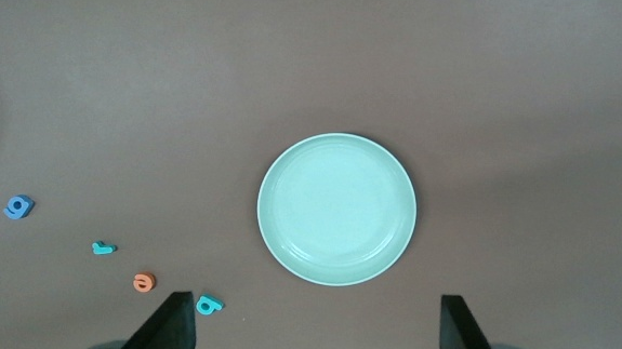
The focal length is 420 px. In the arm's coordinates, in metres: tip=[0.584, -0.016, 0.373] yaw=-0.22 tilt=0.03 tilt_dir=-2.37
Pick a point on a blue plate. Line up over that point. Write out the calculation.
Blue plate: pixel (338, 199)
Spot straight below the gripper: (341, 158)
Offset right in the image ~ -0.006 m
Offset up in the image ~ -0.054 m
Image right, in the arm's axes = (cos(yaw), sin(yaw)) = (cos(-0.22), sin(-0.22)) = (0.976, -0.218)
Image up, in the arm's axes = (-sin(yaw), cos(yaw)) = (0.218, 0.976)
Move = offset right * image right + offset up * image up = -0.006 * (0.976, -0.218) + (-0.054) * (0.218, 0.976) = (-0.018, -0.051) m
Target = tip + move = (0.584, -0.016) + (-0.018, -0.051) = (0.566, -0.067) m
Length of the move = sqrt((-0.018)**2 + (-0.051)**2) = 0.054 m
Lined up before the move (within 0.02 m)? 0.054 >= 0.02, so no
